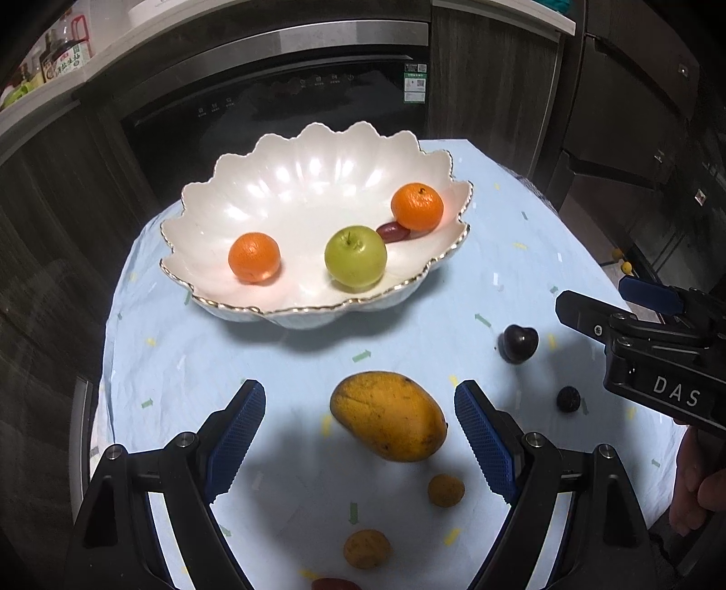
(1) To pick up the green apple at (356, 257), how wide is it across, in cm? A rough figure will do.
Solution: Approximately 5 cm.
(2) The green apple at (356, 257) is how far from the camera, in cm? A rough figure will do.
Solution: Approximately 20 cm.
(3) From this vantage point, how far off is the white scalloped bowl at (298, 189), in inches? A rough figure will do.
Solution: Approximately 12 in.
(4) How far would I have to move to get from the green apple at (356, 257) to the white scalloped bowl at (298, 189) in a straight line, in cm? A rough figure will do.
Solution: Approximately 17 cm.
